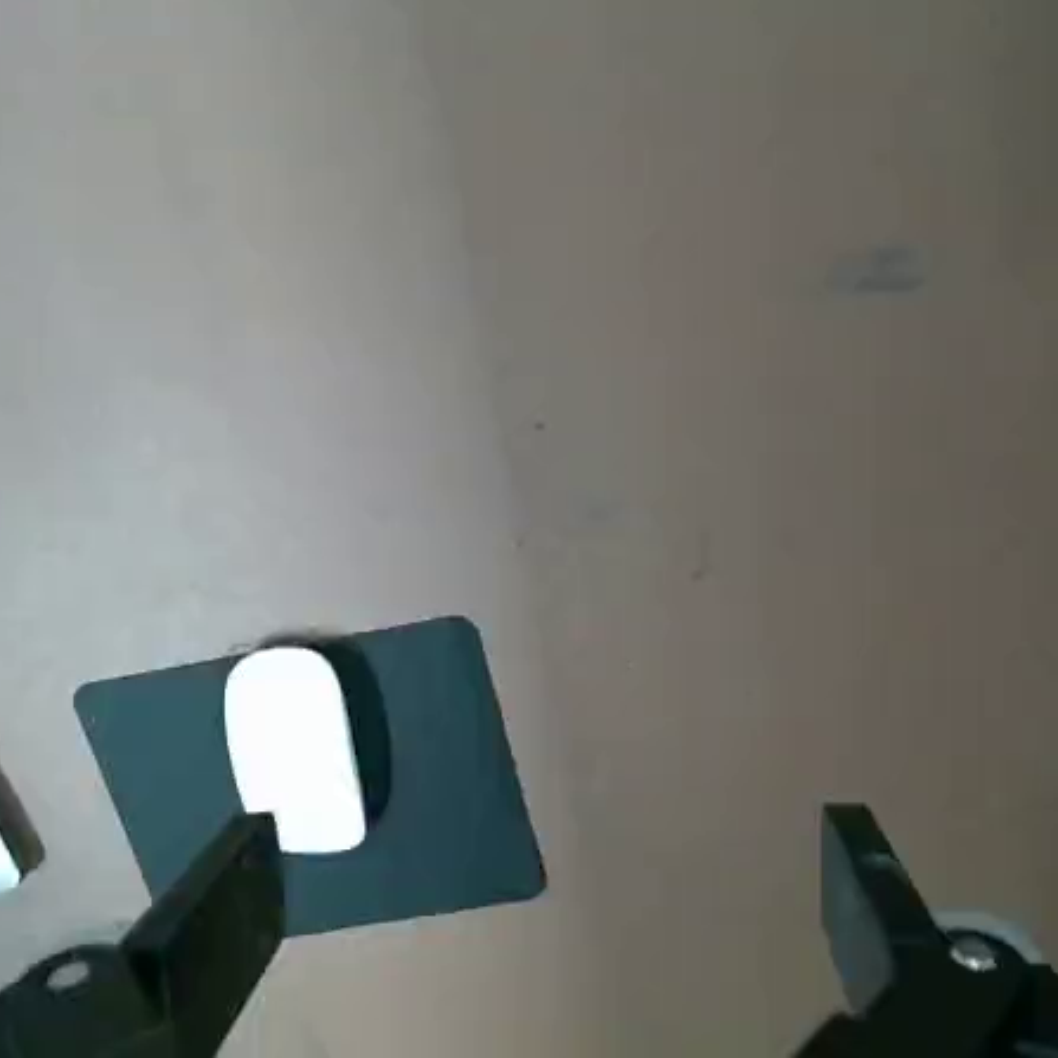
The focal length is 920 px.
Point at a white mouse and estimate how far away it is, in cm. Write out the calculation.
Location: (282, 701)
Edges: (233, 764), (352, 740)
Size in pixels = √((352 − 233)² + (764 − 740)²) = 121 px
Real size ≈ 5.9 cm
Depth = focal length × real size ÷ size in pixels = 920 × 5.9 ÷ 121 = 44.9 cm
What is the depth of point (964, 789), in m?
0.454
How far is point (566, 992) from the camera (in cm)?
49.2
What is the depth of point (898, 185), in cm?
37.3
